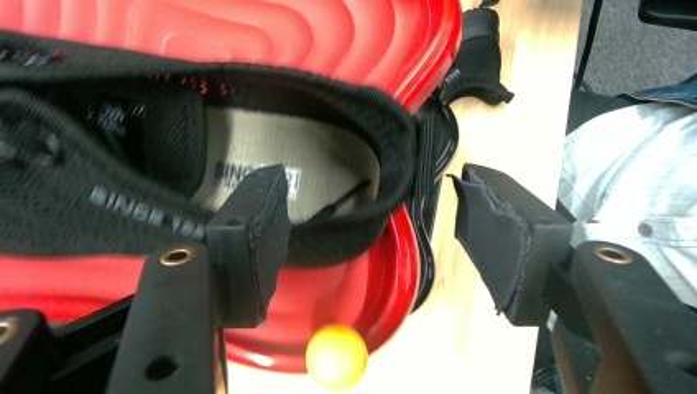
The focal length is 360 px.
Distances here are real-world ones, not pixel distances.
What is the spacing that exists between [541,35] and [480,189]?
0.542 meters

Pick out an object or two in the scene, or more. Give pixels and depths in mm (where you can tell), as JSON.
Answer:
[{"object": "glossy red plastic tray", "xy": [362, 33], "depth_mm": 230}, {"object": "matt black mesh-cloth shoe", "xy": [101, 204]}]

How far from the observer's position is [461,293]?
483mm

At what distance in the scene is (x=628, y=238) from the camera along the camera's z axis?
437 mm

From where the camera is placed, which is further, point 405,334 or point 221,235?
point 405,334

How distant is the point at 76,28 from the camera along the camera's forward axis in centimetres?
19.7

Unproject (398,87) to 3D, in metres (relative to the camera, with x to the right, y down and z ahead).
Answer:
(0.033, -0.069, 0.224)

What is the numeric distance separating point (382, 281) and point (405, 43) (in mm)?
152

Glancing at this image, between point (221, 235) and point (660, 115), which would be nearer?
point (221, 235)

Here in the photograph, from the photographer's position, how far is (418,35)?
231 millimetres

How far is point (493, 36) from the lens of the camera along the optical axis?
490 mm

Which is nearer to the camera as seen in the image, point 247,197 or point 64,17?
point 247,197

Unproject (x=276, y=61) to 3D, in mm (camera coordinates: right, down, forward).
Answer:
(-43, -82, 216)

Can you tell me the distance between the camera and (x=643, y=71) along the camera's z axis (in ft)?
3.462

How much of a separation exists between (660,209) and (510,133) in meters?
0.196

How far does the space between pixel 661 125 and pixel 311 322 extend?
1.780 feet

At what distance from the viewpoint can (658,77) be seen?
3.425 feet

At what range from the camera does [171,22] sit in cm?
20.4
